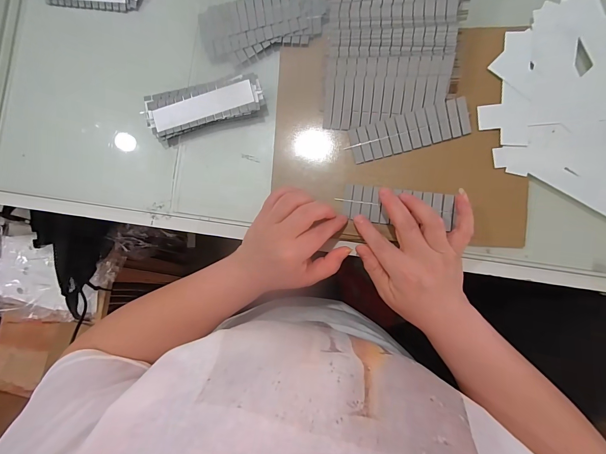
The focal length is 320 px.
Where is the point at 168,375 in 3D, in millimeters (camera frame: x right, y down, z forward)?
(-107, 117, 250)

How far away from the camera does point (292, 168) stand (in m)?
0.37

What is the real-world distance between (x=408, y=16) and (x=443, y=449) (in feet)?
1.27

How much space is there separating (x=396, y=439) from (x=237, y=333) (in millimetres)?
153

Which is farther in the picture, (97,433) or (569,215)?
(569,215)

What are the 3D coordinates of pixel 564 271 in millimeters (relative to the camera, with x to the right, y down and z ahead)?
(266, 44, 336)

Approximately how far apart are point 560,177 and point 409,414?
0.915 feet

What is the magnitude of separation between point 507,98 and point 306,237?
10.29 inches

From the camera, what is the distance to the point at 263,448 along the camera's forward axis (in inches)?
8.50

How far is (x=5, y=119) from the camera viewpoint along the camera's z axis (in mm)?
417

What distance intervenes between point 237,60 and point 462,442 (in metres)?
0.43

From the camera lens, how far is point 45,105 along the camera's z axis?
1.477 feet

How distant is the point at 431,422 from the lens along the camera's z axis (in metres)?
0.25

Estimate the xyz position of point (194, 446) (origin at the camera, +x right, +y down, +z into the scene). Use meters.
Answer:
(-0.070, 0.140, 0.204)

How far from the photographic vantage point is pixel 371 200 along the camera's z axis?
35.3 centimetres

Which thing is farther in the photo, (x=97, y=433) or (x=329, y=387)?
(x=329, y=387)

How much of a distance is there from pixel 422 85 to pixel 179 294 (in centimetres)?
35.1

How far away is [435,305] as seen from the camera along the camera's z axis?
0.33m

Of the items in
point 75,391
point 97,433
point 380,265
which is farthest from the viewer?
point 380,265

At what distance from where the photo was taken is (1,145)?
415 mm

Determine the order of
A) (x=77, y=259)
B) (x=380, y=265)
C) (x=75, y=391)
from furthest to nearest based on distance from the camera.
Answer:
(x=77, y=259) > (x=380, y=265) > (x=75, y=391)

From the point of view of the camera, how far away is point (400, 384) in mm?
281

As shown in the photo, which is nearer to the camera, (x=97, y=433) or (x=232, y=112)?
(x=97, y=433)
